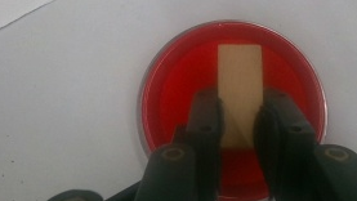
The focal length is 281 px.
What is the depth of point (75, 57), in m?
0.13
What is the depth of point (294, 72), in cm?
12.2
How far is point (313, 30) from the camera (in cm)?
14.0
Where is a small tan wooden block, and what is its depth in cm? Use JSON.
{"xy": [240, 87], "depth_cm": 9.3}
